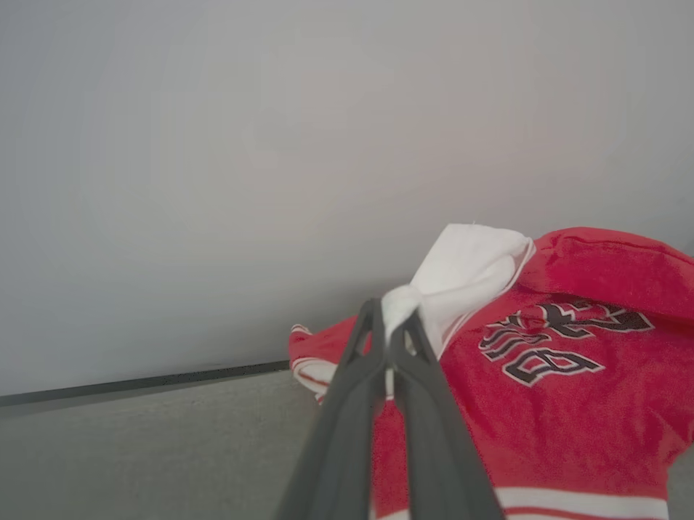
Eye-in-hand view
The camera is separated from the shirt seen at (567, 405) by 0.201 meters.
In this photo, of the spot at pixel (669, 256) and the spot at pixel (674, 131), the more distant one is the spot at pixel (674, 131).
The distance from the camera to the spot at pixel (525, 153) comes out to 0.301 meters.
From the lens, the spot at pixel (422, 228) is about 0.344 meters away.
